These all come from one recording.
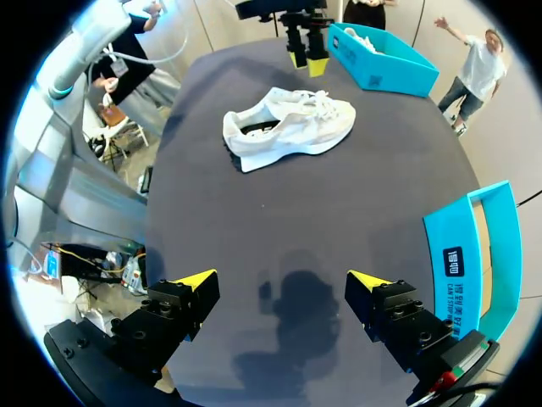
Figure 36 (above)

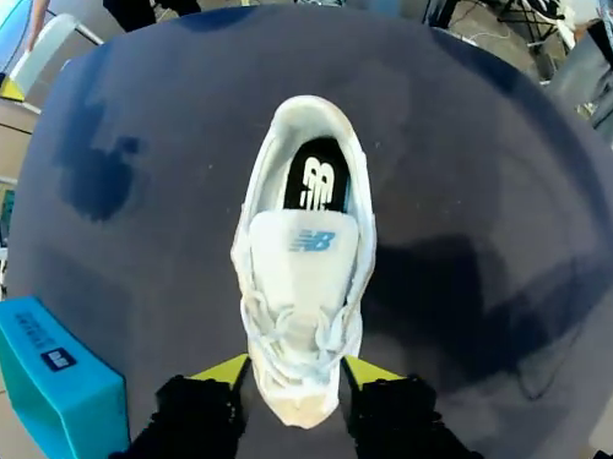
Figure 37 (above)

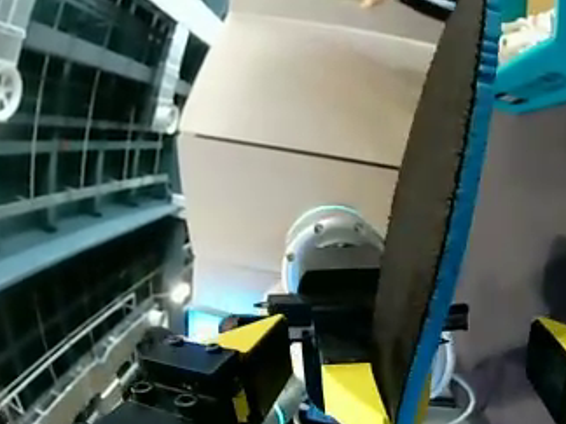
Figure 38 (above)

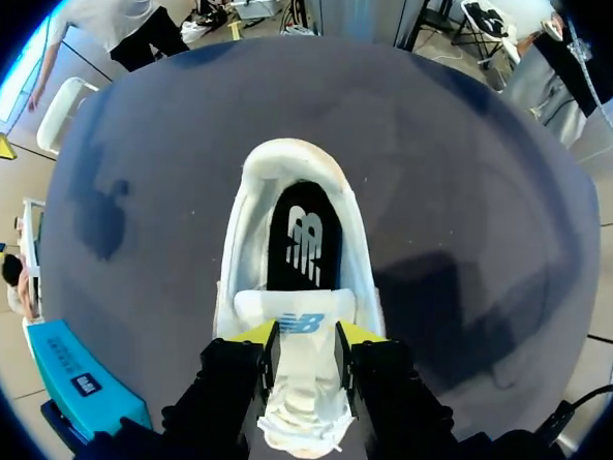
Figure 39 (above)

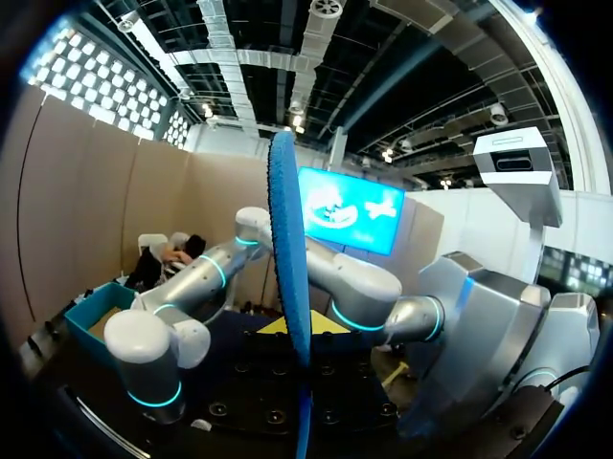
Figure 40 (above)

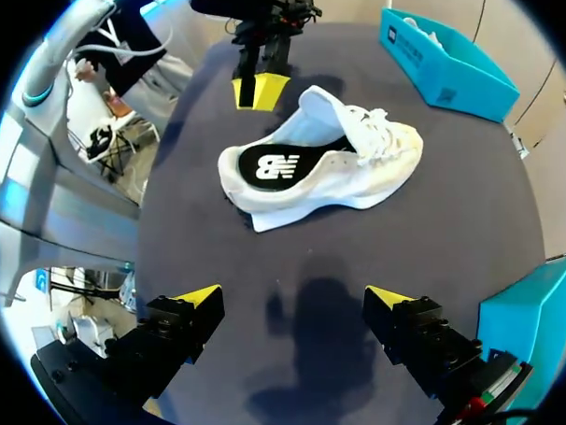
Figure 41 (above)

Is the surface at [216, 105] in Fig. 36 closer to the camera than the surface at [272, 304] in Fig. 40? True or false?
True.
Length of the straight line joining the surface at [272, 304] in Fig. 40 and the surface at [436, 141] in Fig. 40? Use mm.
6033
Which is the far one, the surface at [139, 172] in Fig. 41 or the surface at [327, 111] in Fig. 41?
surface at [139, 172] in Fig. 41
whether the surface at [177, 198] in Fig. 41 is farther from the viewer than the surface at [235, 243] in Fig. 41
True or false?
True.
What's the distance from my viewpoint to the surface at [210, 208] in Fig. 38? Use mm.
1905
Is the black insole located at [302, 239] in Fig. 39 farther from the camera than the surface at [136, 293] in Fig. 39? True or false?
False.
